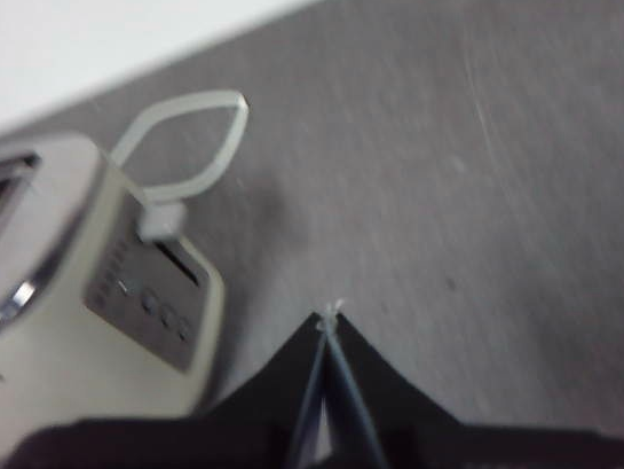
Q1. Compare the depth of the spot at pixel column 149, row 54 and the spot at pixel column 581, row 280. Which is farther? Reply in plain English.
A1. Comparing how far the spot at pixel column 149, row 54 and the spot at pixel column 581, row 280 are from the camera, the farther is the spot at pixel column 149, row 54.

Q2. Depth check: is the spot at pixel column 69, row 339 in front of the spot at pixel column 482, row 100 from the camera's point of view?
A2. yes

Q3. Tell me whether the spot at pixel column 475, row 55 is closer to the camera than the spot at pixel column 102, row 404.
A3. no

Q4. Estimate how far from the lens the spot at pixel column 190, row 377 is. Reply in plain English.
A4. The spot at pixel column 190, row 377 has a depth from the camera of 14.0 in.

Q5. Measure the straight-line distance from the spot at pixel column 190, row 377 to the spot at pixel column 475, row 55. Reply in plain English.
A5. In the real scene, the spot at pixel column 190, row 377 and the spot at pixel column 475, row 55 are separated by 17.8 in, point to point.

